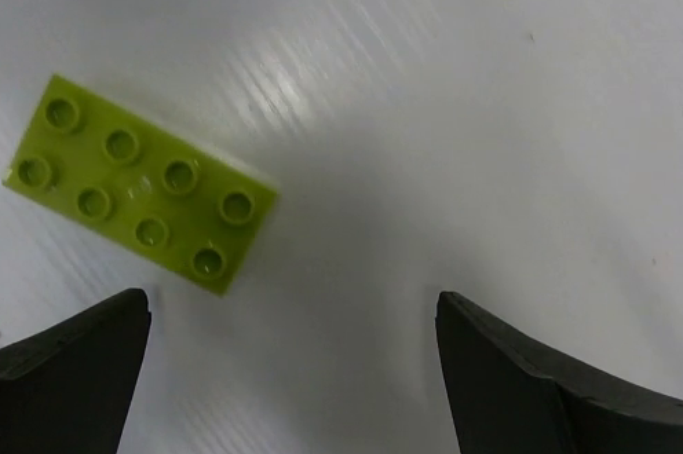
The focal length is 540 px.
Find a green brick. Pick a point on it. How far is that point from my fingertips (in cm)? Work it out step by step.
Where the fingertips would meet: pixel (289, 303), depth ≈ 14.9 cm
Green brick: pixel (95, 163), depth ≈ 13.4 cm
Forward = object depth − fingertip depth = 13.4 − 14.9 = -1.5 cm
Right of the fingertips ≈ -4.8 cm
Down from the fingertips ≈ -3.7 cm
Total distance = √(forward² + right² + down²) = √((-1.5)² + (-4.8)² + (-3.7)²) = 6.2 cm
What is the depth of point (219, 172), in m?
0.136
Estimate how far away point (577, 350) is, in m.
0.167
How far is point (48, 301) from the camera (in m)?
0.158
